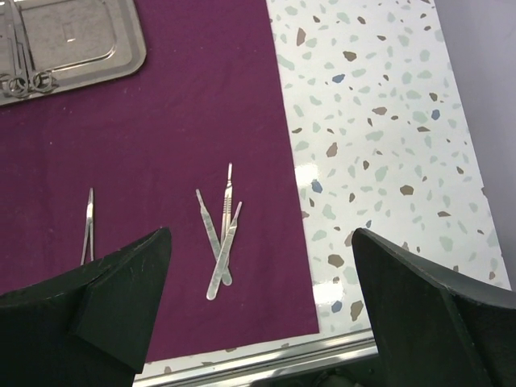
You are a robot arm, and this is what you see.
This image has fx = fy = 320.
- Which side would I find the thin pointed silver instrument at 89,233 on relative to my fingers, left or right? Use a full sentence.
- In the photo, the thin pointed silver instrument at 89,233 is found to the left of the gripper.
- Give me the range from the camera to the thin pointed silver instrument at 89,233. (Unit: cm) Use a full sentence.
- Seen from the camera, the thin pointed silver instrument at 89,233 lies at a depth of 38.7 cm.
